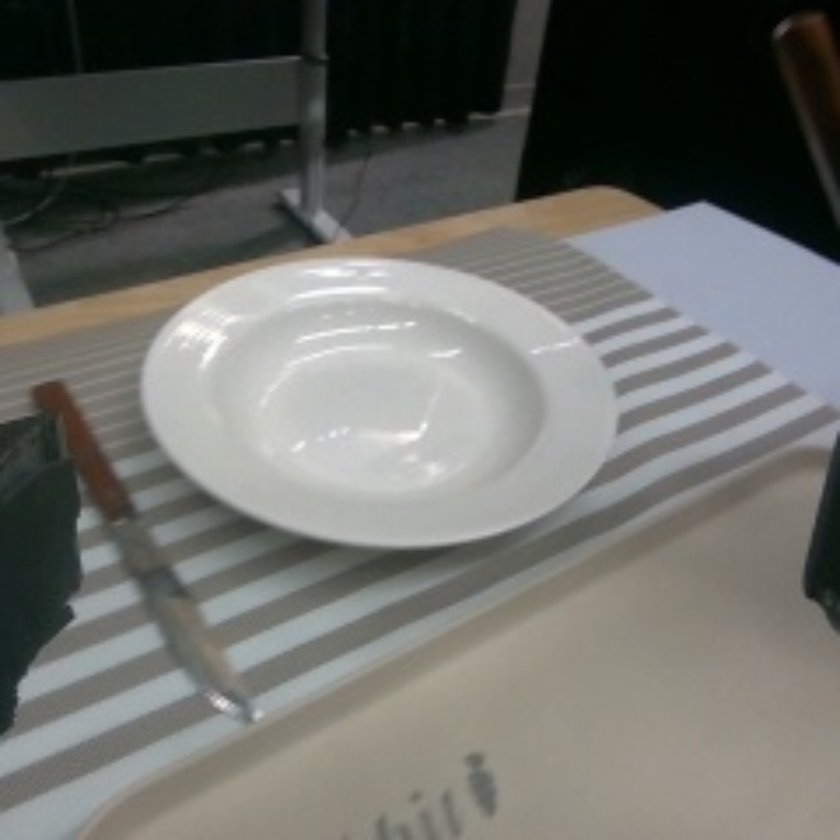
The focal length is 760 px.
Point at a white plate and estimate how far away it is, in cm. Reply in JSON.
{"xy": [379, 400], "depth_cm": 37.7}
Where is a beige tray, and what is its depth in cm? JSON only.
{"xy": [652, 708], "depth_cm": 26.1}
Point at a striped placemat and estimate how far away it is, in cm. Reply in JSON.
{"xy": [316, 607], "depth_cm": 28.7}
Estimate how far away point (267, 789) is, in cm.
23.1
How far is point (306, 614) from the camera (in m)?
0.284
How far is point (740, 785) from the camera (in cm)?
24.2
